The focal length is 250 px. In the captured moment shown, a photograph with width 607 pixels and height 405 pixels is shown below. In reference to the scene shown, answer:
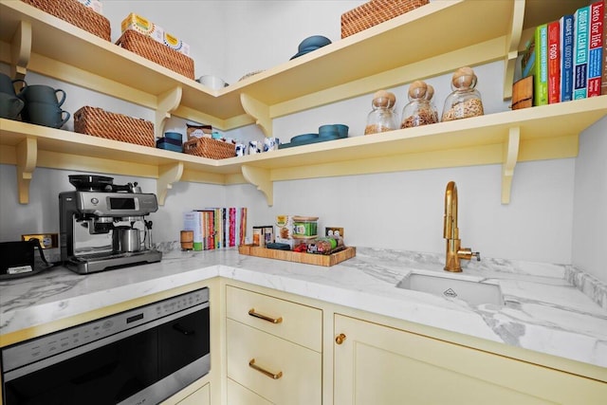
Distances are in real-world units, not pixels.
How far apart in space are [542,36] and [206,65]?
6.55 feet

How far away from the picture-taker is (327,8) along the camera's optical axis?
1536 millimetres

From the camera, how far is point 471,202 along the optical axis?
1.11 m

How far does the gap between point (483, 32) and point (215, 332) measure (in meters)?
1.76

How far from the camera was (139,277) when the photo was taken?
3.15 ft

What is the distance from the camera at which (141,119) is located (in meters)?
1.40

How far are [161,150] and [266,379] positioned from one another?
48.3 inches

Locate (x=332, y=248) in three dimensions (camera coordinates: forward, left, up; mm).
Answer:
(1277, -151, -237)

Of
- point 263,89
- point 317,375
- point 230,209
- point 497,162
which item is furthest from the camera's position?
point 230,209

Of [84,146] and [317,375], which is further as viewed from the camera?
[84,146]

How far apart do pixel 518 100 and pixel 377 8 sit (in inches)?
26.8

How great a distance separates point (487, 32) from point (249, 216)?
1669 millimetres

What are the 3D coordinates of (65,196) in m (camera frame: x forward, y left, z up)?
(1.10, 1.07, 0.03)

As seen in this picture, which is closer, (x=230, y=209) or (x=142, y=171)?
(x=142, y=171)

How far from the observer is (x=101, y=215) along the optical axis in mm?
1058

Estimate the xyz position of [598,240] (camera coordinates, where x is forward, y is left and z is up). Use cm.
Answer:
(72, -87, -11)

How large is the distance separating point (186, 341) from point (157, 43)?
59.3 inches

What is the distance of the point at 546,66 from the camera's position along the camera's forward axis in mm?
793

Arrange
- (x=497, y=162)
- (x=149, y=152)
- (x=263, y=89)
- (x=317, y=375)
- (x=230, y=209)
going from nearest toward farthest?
(x=317, y=375)
(x=497, y=162)
(x=149, y=152)
(x=263, y=89)
(x=230, y=209)

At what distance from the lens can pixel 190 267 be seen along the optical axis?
3.64 feet

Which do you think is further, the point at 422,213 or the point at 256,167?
the point at 256,167

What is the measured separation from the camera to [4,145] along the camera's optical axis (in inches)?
41.5

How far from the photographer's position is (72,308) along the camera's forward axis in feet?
2.41
